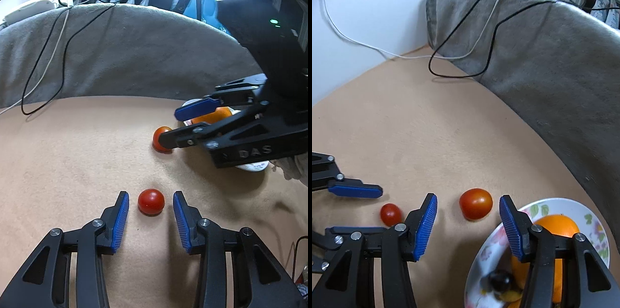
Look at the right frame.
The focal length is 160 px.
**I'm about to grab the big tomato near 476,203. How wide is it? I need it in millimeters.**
About 32 millimeters.

